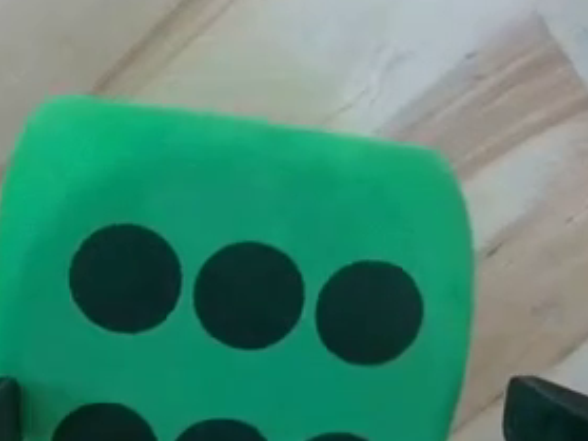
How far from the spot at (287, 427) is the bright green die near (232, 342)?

1.6 cm

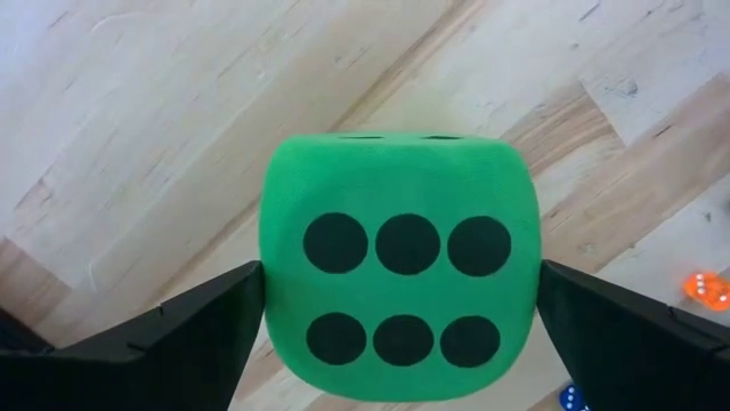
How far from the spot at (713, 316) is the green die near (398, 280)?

20.1 cm

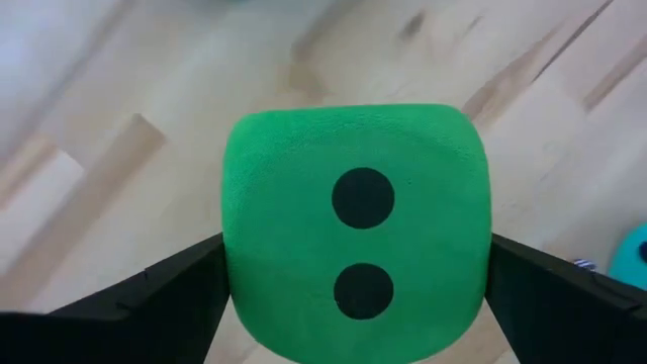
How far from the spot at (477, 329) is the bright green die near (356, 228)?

20.8 cm

